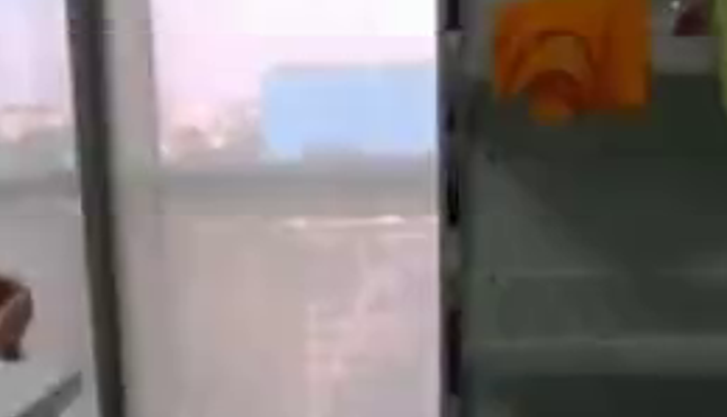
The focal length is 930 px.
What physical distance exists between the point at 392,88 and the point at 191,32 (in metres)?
0.411

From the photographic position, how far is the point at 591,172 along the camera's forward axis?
5.063ft

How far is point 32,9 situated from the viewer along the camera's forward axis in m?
1.889

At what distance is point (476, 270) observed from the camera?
1568 millimetres

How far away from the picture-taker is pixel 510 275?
1564 millimetres

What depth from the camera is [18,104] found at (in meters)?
1.905

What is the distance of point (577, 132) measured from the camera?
154.0cm

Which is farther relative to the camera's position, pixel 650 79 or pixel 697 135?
pixel 697 135

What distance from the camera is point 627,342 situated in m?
1.155

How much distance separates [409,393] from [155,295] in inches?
22.16

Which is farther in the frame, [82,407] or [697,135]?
[82,407]

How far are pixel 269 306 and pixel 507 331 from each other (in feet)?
2.477

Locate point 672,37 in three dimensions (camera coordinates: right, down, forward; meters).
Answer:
(0.373, -0.202, 1.183)

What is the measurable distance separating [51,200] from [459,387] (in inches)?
45.13

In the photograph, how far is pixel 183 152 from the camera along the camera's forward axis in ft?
6.120

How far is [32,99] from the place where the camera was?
1902mm

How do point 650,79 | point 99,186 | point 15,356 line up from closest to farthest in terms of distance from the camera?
point 650,79, point 15,356, point 99,186

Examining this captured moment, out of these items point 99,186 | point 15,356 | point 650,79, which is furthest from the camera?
point 99,186

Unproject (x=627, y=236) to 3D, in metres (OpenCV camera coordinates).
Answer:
(0.429, 0.050, 1.544)

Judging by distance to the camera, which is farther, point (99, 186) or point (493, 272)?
point (99, 186)

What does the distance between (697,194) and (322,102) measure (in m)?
0.705

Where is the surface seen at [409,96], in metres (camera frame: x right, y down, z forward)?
(0.083, -0.206, 1.802)

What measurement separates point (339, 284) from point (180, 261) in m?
0.333
